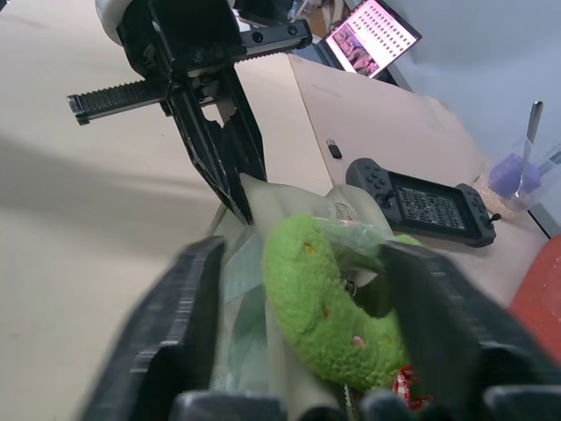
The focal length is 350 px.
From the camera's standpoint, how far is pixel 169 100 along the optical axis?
156 mm

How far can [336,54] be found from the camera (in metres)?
1.04

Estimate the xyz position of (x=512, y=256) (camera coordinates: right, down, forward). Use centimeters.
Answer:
(32.8, 6.1, 48.3)

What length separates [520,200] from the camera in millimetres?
524

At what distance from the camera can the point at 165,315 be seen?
0.06 meters

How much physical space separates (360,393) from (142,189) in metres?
0.27

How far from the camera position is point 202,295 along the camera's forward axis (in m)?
0.07

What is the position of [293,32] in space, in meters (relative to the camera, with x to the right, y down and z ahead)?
(0.008, -0.089, 0.171)

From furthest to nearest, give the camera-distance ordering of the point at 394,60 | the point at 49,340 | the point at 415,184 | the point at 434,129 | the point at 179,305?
the point at 394,60
the point at 434,129
the point at 415,184
the point at 49,340
the point at 179,305

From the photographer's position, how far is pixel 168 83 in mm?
154

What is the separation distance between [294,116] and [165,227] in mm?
278

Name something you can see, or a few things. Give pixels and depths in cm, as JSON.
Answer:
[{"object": "green plush keychain", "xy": [326, 312], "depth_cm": 8.4}]

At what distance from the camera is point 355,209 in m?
0.15

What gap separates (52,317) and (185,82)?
17.5 centimetres

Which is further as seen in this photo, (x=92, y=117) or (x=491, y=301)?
(x=92, y=117)

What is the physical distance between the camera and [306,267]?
0.09 metres

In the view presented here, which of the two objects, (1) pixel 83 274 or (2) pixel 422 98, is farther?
(2) pixel 422 98

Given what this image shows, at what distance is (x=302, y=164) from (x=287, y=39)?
0.880 ft
